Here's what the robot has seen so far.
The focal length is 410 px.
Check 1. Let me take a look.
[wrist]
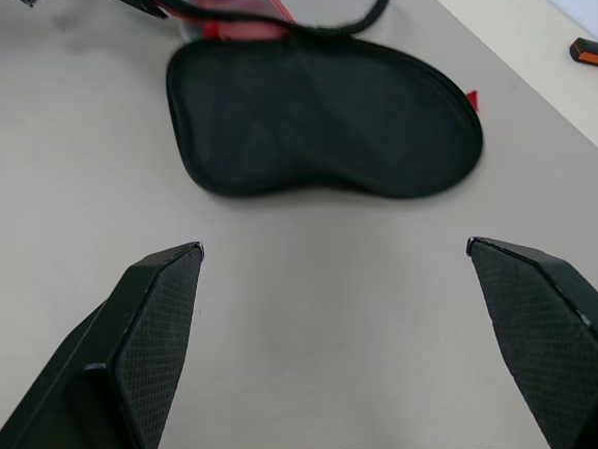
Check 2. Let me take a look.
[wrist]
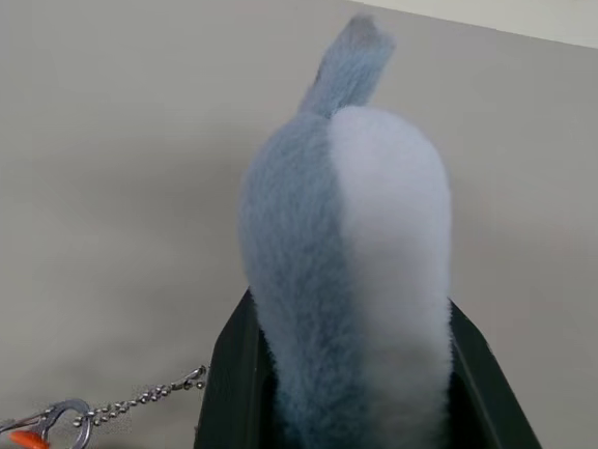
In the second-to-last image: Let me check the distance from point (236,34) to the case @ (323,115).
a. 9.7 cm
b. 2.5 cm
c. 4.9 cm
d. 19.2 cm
a
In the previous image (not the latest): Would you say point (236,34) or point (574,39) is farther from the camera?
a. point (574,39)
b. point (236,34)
a
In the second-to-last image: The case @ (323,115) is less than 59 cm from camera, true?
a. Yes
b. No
a
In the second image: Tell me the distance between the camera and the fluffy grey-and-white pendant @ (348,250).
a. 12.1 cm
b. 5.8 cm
b
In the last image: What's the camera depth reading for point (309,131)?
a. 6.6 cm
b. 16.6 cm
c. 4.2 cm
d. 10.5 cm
a
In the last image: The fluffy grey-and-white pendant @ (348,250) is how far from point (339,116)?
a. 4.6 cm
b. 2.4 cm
b
